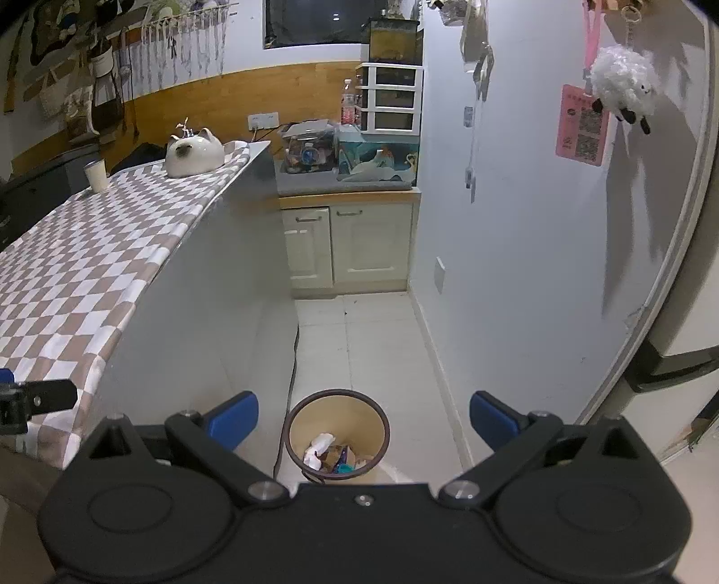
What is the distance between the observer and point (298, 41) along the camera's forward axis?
4.280 feet

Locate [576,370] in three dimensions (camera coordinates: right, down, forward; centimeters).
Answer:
(32.2, 9.1, 43.6)

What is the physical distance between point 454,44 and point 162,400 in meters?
1.070

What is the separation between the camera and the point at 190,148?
70.3 cm

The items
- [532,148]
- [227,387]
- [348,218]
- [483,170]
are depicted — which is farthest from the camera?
[348,218]

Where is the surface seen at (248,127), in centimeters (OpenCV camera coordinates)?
(-63.7, -99.5, 153.0)

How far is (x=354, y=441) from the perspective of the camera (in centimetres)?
90.9

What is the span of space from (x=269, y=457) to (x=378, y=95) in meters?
1.273

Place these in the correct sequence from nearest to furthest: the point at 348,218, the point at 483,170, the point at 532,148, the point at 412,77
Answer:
the point at 532,148 → the point at 483,170 → the point at 412,77 → the point at 348,218

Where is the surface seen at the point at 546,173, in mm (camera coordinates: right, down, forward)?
(303, -234, 472)

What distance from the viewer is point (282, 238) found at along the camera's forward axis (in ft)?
3.952

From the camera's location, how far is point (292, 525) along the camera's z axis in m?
0.047

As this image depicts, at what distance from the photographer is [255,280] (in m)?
0.831

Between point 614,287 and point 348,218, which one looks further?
point 348,218

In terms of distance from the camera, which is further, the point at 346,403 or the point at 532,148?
the point at 346,403

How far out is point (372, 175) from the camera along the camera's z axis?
4.191 ft

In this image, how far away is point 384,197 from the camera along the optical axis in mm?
1294

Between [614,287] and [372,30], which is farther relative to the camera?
[372,30]

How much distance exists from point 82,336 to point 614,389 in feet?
2.212

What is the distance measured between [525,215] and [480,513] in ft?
2.026

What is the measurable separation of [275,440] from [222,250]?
23.10 inches

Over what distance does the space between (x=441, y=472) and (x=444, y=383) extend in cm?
30.7

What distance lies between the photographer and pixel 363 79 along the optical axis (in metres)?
1.043
